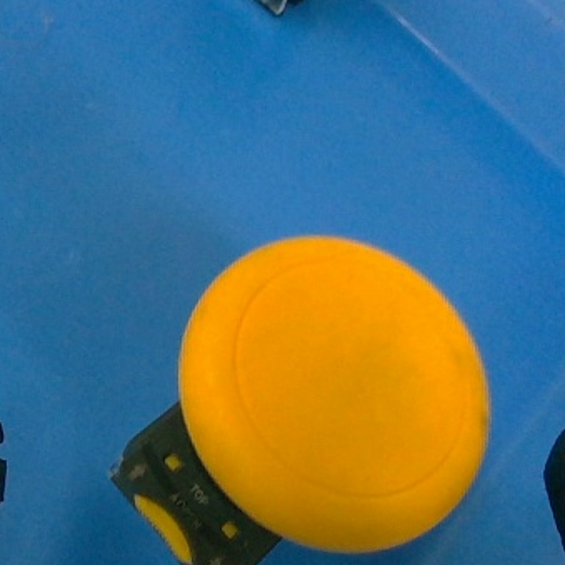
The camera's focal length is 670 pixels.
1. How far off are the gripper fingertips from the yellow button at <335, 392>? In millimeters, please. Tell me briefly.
Measured from the fingertips, the yellow button at <335, 392> is 29 millimeters away.
